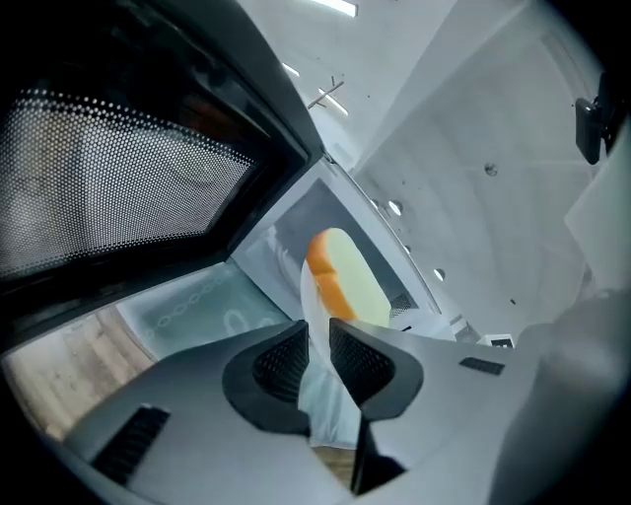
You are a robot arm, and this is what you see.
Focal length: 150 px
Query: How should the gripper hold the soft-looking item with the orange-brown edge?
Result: Gently, without squeezing it
Query: Looking at this photo, what's the depth of point (247, 363)? Tell me briefly.
Result: The camera sees point (247, 363) at a depth of 0.049 m.
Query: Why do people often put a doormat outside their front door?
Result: It lets people wipe dirt off their shoes before coming inside.
Query: Estimate the real-world distance between point (400, 315) and the greenish mat at (197, 307). Use a full sentence.
Result: The segment joining point (400, 315) and the greenish mat at (197, 307) has a length of 0.332 m.
Query: Depth-wise, which is further back, point (261, 316) or the greenish mat at (197, 307)? Use a full sentence.
Result: As for point (261, 316) and the greenish mat at (197, 307), the farther away is point (261, 316).
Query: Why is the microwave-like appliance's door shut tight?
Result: It isn't; the door is open.
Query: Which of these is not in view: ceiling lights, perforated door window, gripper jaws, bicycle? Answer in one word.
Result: Bicycle
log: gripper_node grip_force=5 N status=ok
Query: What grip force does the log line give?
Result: 5 N
